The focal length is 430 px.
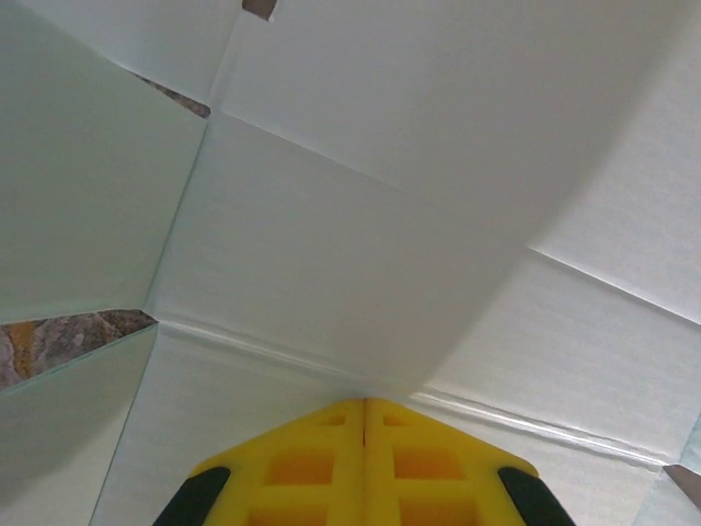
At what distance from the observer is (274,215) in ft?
0.274

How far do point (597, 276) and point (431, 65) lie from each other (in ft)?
0.213

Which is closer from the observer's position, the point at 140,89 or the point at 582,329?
the point at 140,89

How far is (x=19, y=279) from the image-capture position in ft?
0.227

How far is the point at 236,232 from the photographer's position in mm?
82

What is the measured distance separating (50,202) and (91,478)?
2.29 inches

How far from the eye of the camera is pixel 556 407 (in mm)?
110

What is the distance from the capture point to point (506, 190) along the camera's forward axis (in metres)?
0.095

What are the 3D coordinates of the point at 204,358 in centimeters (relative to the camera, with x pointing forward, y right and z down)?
(8.7, -3.1, 1.9)

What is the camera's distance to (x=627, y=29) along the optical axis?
0.309 ft

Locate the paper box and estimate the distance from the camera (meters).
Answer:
[362,220], 0.088 meters

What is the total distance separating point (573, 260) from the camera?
103 mm

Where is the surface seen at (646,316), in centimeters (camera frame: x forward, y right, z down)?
(11.2, 7.6, 1.4)

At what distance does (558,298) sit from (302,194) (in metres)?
0.066

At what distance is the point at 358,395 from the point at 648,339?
8.0cm

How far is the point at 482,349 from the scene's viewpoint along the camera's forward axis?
0.332 feet

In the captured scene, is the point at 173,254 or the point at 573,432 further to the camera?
the point at 573,432

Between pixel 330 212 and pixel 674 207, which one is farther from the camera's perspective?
pixel 674 207
